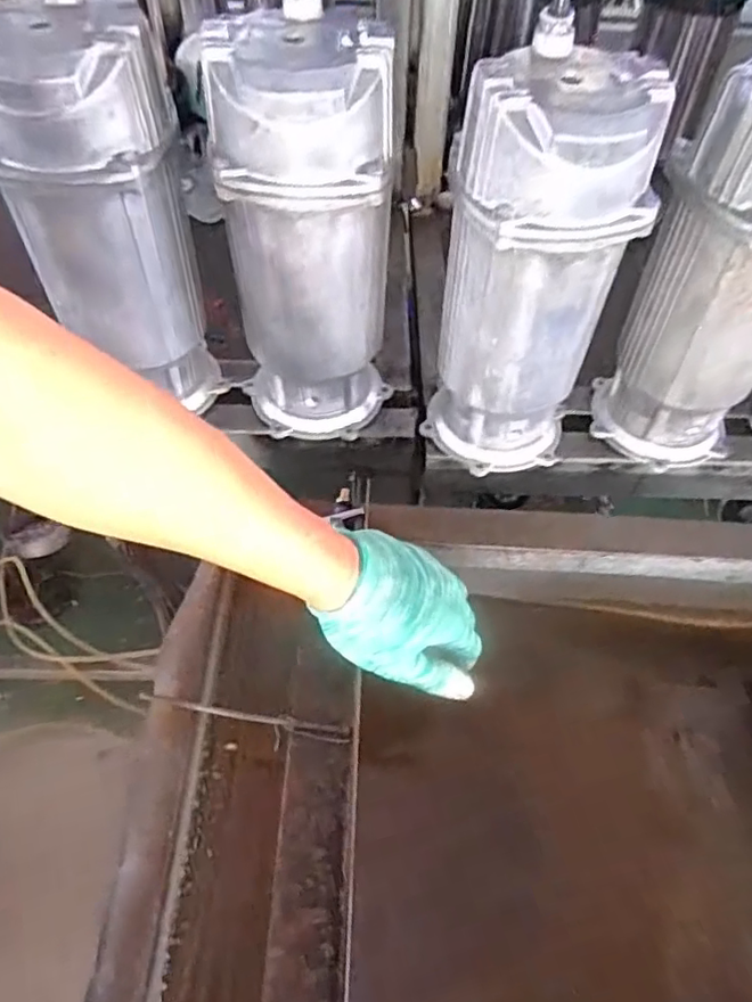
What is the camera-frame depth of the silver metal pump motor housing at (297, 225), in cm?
54.0
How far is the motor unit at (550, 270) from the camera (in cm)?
52.9
